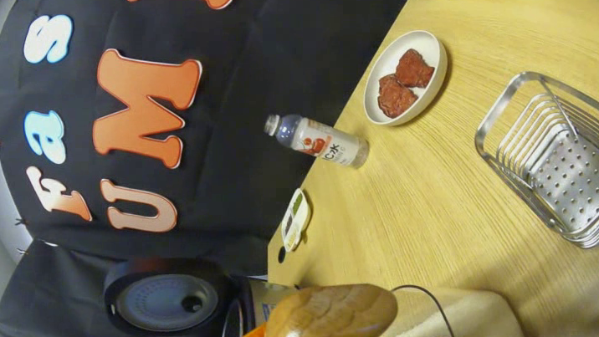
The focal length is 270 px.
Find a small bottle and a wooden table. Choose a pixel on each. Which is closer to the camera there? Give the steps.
Small bottle: pixel (319, 140), depth: about 43.6 cm
Wooden table: pixel (448, 204), depth: about 26.3 cm
Compare the depths: 26.3 < 43.6
Closer: wooden table
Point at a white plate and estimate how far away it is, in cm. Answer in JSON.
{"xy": [392, 59], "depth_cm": 41.3}
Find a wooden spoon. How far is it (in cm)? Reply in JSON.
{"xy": [330, 329], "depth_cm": 7.6}
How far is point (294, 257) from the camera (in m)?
0.723
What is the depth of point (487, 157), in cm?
21.5
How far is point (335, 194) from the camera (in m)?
0.579
